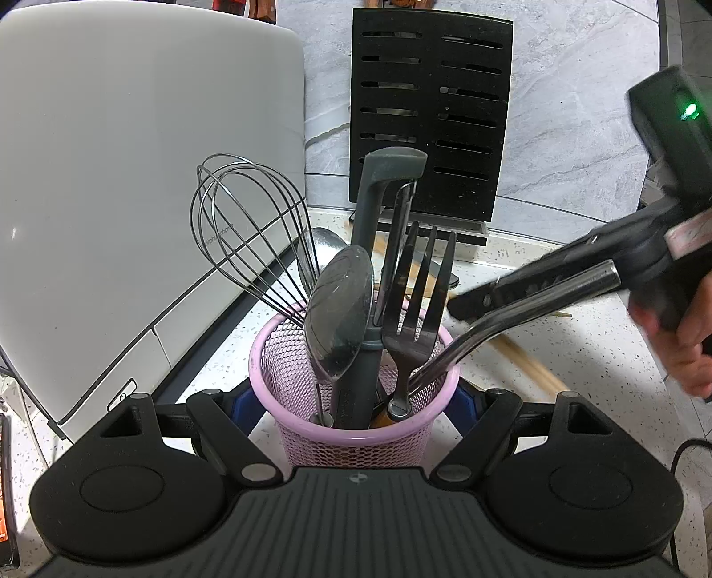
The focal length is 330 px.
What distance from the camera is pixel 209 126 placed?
0.591 ft

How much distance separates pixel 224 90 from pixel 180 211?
9.0 centimetres

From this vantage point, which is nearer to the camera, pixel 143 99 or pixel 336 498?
pixel 336 498

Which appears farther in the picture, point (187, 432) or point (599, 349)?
point (599, 349)

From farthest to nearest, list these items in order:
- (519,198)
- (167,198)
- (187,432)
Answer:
(519,198) > (167,198) > (187,432)

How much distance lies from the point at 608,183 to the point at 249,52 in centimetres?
38.0

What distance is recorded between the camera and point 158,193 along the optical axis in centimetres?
15.6

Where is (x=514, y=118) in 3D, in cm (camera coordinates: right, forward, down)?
(16.1, 27.6, -18.5)

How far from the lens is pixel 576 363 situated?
0.230 meters

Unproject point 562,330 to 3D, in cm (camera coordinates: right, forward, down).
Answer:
(19.1, 26.5, 3.0)

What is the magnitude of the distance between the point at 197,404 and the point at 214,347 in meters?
0.167

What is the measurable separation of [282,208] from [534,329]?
26.7 cm

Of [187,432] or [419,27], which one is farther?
[419,27]

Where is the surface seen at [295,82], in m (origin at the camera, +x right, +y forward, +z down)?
(-0.062, 0.275, -0.216)

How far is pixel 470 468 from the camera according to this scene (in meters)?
0.062

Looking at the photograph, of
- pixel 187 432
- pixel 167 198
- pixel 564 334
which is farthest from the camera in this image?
pixel 564 334

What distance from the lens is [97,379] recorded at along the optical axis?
0.131 m

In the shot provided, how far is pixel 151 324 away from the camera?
0.562 ft

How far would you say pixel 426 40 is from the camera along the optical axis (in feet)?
0.723

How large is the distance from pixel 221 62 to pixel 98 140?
0.105 metres

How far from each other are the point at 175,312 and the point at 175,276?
0.079 feet

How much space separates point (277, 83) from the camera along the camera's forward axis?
0.246m

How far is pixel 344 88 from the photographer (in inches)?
11.77
